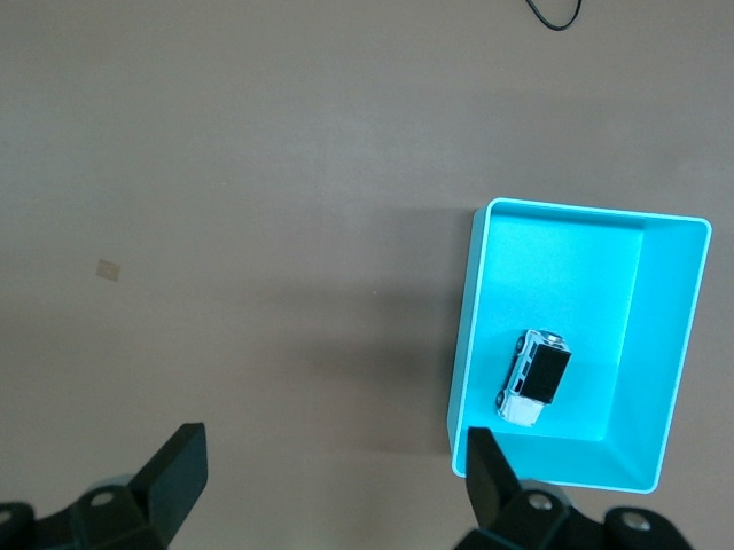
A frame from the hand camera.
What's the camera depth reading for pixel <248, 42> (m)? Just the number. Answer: 0.538
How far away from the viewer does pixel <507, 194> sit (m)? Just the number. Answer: 0.561
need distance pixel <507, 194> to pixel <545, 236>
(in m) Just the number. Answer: 0.073
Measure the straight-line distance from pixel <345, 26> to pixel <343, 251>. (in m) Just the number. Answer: 0.274
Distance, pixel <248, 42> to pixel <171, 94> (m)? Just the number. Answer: 0.115
